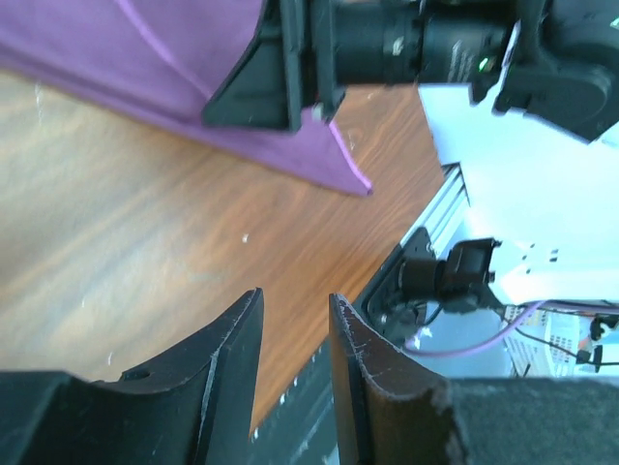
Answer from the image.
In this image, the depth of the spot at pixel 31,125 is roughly 243 mm.
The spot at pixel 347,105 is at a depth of 488 mm.
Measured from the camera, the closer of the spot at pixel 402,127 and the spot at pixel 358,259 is the spot at pixel 358,259.
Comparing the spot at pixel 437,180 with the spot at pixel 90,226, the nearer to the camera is the spot at pixel 90,226.
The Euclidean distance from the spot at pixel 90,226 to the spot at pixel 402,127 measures 471 mm.
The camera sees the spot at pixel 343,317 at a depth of 111 mm.
